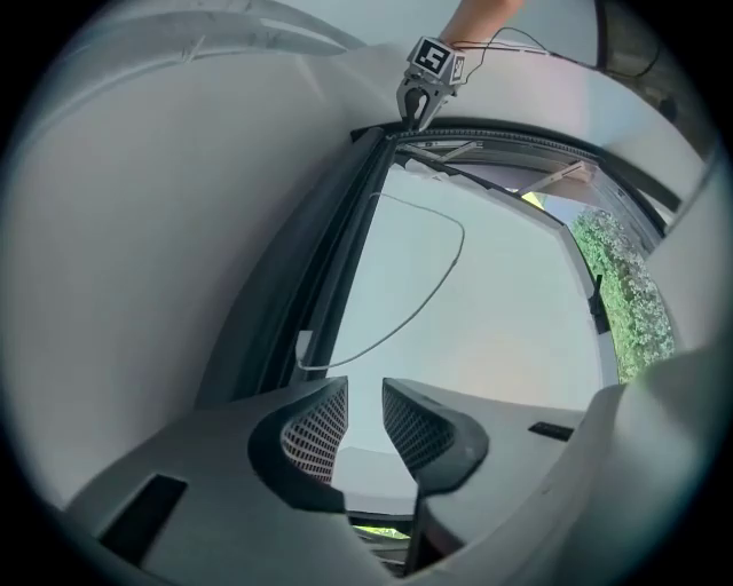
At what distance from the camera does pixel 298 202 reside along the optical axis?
307mm

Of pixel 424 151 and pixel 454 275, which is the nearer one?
pixel 454 275

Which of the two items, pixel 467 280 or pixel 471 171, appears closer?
pixel 467 280

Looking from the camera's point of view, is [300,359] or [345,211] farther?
[345,211]

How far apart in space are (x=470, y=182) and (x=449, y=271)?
392 mm

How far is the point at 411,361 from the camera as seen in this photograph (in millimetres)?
237

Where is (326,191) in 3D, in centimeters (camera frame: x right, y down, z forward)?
(-5.8, -14.3, 22.2)

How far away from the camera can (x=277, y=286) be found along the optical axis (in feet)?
0.48

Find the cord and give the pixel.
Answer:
(442, 280)

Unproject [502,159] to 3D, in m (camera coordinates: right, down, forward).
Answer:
(0.440, -0.434, 0.394)

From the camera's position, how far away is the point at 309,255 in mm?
172

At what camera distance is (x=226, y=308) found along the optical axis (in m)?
0.19

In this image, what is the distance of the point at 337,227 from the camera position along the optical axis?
0.673ft

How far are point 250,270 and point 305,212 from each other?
119mm

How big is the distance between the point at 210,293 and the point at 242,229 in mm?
99

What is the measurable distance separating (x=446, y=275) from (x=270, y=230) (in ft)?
1.06

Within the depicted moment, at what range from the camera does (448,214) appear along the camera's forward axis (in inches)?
15.96

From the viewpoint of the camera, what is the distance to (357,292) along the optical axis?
0.937ft
